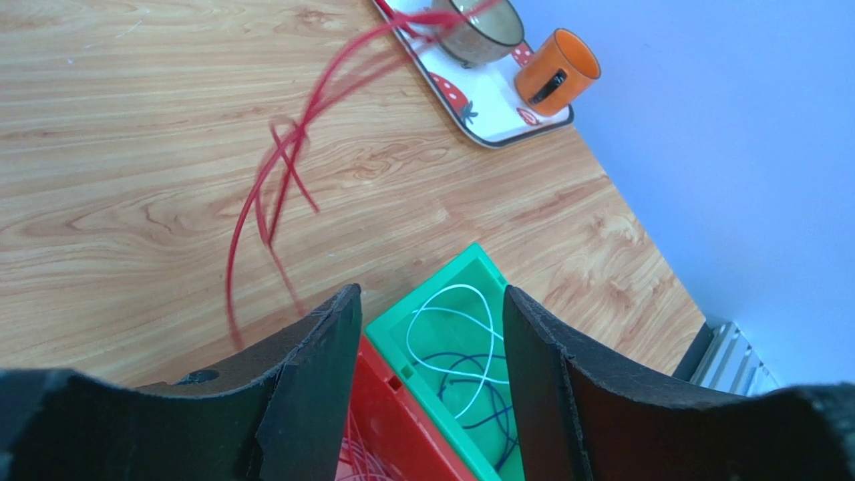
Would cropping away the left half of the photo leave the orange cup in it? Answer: Yes
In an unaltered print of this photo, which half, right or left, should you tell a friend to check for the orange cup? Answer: Right
